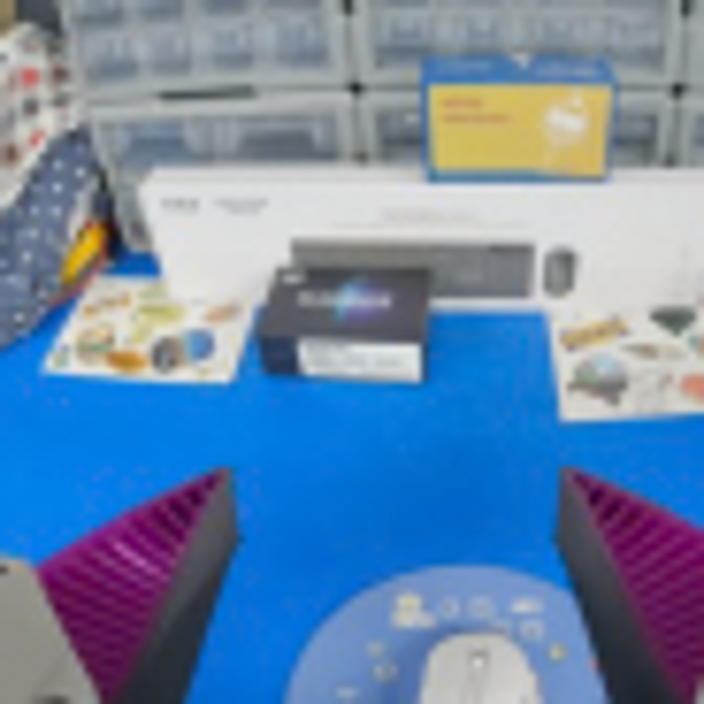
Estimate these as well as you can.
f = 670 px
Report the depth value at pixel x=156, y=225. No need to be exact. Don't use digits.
Six hundred twenty-one millimetres

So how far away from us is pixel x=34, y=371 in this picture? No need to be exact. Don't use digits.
Six hundred twenty-nine millimetres

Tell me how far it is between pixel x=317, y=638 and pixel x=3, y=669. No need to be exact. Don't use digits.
Three hundred sixty-eight millimetres

